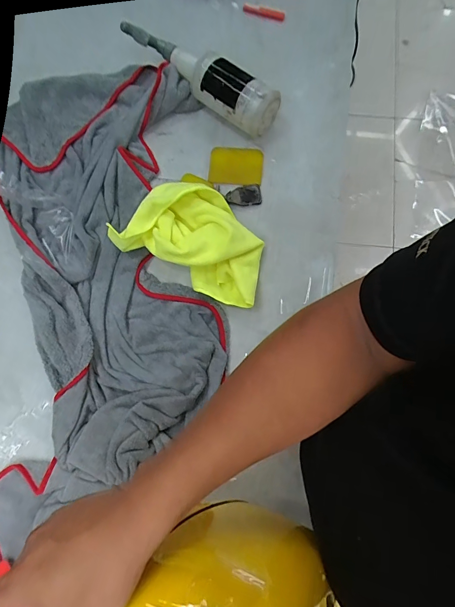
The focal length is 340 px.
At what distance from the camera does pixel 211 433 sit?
9.86 inches

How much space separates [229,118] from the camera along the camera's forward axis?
0.669m

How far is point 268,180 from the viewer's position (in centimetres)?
65.3

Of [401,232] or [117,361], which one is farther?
[401,232]

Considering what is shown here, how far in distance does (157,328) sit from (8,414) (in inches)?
11.70

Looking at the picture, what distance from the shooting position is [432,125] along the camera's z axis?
1.428 metres

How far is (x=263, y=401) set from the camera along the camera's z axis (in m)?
0.259

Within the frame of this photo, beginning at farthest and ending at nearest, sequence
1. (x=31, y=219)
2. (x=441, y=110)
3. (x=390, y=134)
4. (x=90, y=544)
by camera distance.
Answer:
(x=390, y=134) > (x=441, y=110) > (x=31, y=219) > (x=90, y=544)

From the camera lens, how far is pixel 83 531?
0.224 meters

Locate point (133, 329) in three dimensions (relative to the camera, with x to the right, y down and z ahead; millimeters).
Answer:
(-167, 46, 606)

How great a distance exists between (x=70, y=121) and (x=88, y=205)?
21.9cm

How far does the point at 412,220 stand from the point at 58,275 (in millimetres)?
1237

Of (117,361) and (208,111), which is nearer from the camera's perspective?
(117,361)

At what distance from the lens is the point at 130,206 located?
2.129ft

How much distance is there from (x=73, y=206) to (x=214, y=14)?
0.597 metres

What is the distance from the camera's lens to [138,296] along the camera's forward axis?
0.618 meters

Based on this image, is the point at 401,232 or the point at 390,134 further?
the point at 390,134

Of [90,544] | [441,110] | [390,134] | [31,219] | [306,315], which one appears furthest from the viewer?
[390,134]

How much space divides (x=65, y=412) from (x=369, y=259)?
1130 millimetres

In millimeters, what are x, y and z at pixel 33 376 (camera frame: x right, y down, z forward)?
(-341, 129, 602)

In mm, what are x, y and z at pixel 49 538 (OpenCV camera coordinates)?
(-119, 158, 229)

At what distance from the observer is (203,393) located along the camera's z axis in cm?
56.6

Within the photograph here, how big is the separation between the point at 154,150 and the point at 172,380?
45.5 cm
